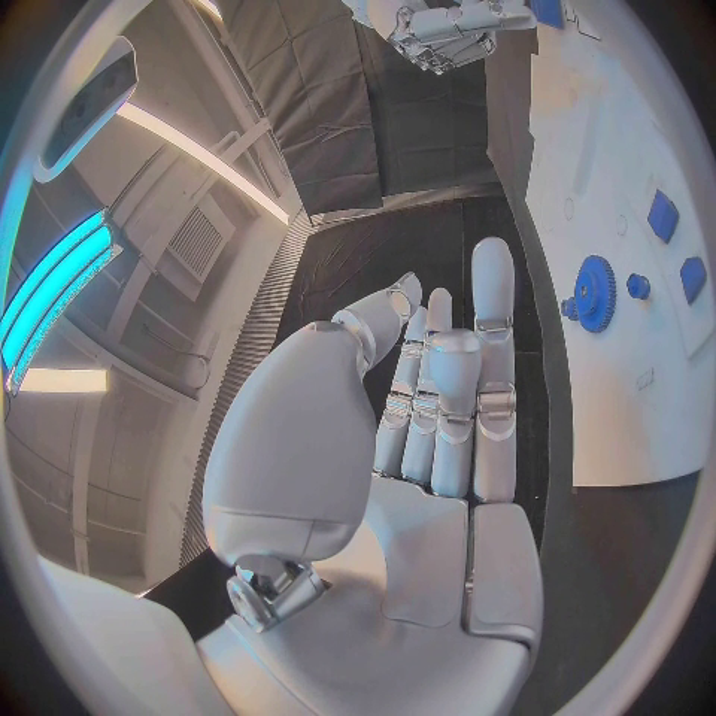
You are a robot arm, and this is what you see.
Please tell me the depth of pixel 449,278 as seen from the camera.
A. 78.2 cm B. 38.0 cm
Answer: A
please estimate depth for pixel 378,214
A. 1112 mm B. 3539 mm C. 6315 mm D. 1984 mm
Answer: A
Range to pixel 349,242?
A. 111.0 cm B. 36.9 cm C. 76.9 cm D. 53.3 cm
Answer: A
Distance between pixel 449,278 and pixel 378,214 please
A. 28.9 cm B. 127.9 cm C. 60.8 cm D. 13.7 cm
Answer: C
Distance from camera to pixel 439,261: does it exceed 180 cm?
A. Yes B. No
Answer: B
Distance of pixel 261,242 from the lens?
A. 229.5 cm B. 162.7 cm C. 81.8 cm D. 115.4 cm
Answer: B
